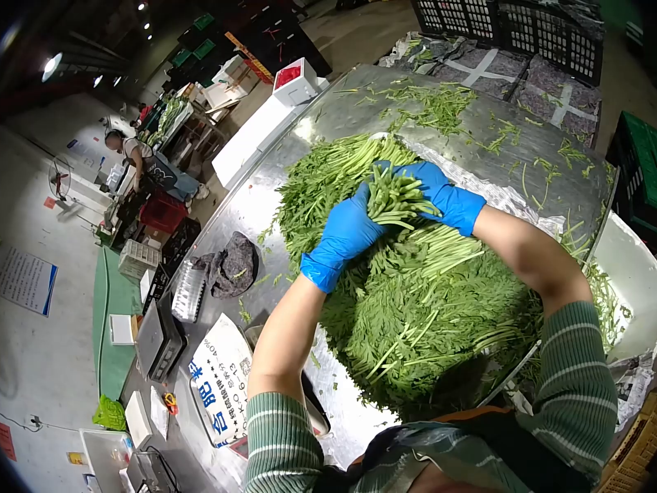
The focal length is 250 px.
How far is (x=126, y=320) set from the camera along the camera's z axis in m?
2.192

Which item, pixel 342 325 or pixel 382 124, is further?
pixel 382 124

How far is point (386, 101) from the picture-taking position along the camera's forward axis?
0.748 m

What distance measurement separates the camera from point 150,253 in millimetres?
3039

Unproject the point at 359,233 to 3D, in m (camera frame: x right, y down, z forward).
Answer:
(0.040, -0.017, 0.325)

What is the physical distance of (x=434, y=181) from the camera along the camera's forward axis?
297mm

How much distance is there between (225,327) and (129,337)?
2338mm

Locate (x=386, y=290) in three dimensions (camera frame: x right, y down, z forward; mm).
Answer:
(93, 70, 393)

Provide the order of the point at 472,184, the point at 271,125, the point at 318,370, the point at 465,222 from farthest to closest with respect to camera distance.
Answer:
the point at 271,125 → the point at 318,370 → the point at 472,184 → the point at 465,222

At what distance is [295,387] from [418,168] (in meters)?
0.328

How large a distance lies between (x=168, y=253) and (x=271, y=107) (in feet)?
6.794

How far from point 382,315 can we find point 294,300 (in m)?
0.163

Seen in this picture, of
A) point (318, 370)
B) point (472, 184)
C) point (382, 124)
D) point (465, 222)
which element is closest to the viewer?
point (465, 222)

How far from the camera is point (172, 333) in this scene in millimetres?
826

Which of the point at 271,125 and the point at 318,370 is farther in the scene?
the point at 271,125

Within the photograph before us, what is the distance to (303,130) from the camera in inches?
36.28

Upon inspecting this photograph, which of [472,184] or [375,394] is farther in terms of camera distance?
[472,184]

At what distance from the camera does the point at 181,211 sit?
2745 mm

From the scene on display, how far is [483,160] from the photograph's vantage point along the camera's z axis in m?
0.520

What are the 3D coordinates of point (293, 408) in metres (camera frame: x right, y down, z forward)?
(-0.041, 0.182, 0.240)

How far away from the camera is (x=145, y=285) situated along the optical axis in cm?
276.6

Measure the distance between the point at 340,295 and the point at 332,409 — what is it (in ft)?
1.042

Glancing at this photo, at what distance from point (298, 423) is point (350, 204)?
0.921 ft
